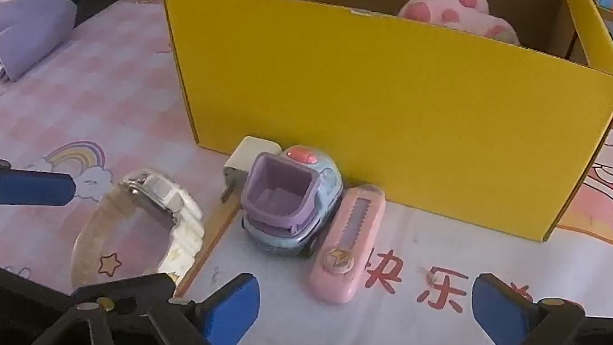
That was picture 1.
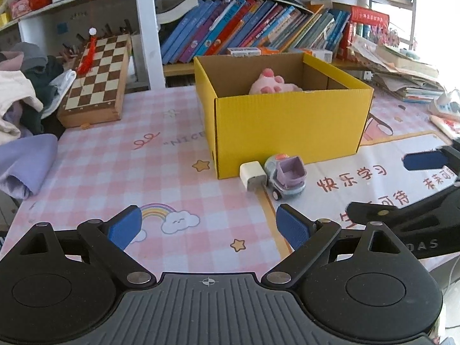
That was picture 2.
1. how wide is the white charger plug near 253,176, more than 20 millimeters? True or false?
true
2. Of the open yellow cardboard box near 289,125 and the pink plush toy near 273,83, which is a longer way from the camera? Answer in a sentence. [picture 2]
Checking the open yellow cardboard box near 289,125 against the pink plush toy near 273,83, the farther from the camera turns out to be the pink plush toy.
